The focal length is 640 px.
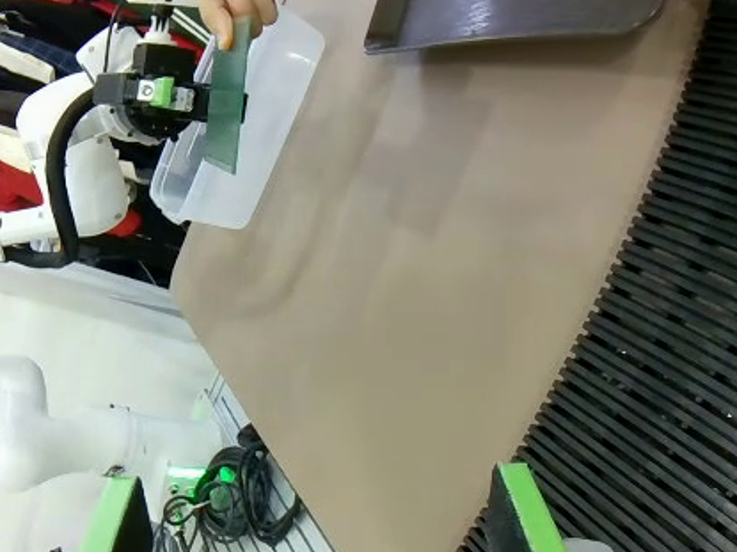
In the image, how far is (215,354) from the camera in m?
0.822

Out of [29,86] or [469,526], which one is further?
[29,86]

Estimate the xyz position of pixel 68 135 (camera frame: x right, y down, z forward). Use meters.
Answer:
(-0.291, -0.141, 0.572)

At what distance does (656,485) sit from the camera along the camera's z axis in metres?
0.307

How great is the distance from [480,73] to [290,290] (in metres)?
0.320

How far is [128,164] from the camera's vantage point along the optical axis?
1.935 metres

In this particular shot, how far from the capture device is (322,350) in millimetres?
634

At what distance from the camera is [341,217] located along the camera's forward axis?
26.69 inches

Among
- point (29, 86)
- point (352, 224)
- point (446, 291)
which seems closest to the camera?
point (446, 291)

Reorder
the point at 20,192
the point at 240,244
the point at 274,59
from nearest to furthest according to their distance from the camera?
the point at 274,59 → the point at 240,244 → the point at 20,192

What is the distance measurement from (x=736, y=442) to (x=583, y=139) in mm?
246

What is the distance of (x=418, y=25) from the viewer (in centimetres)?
65.0

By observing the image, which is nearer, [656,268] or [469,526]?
[656,268]

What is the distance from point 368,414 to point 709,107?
36.6 cm

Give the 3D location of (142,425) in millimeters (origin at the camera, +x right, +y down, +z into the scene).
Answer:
(-356, 237, 956)

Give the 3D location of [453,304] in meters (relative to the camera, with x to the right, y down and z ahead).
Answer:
(0.068, 0.022, 0.505)

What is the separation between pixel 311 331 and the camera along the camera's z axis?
66.0 centimetres

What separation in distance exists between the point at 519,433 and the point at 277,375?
33.7 cm

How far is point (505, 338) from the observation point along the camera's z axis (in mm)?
453

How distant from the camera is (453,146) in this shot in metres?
0.562

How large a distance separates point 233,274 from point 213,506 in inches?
14.43

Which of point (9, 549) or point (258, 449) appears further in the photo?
point (9, 549)

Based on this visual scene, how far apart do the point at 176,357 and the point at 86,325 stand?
0.337m
